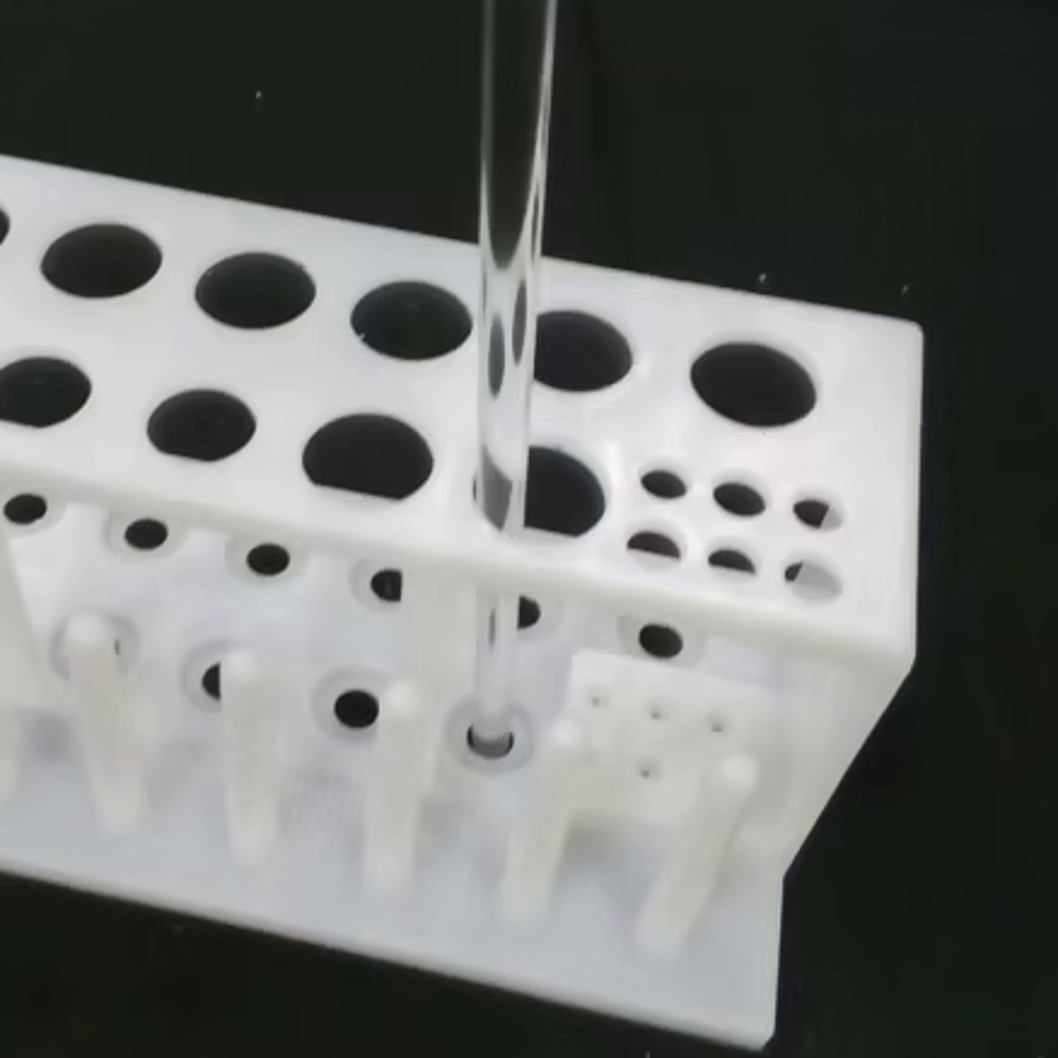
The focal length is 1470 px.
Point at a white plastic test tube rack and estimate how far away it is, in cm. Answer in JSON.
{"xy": [54, 549], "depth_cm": 32.7}
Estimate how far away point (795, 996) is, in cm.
28.1
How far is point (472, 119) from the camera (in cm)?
42.9
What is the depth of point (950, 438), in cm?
36.4
